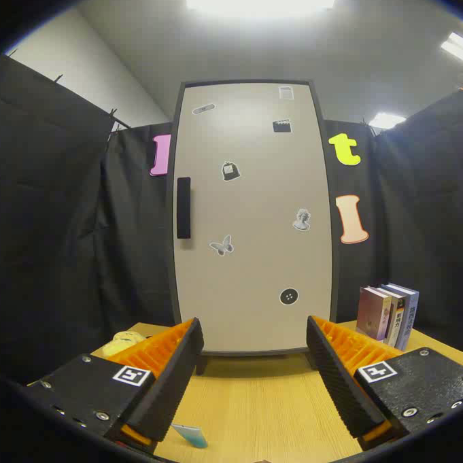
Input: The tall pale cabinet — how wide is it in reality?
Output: Roughly 0.338 m.
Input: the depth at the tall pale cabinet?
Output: Maybe 0.461 m.
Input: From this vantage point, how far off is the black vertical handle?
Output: About 0.447 m.
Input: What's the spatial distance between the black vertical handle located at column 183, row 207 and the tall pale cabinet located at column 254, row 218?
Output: Roughly 0.151 m in a straight line.
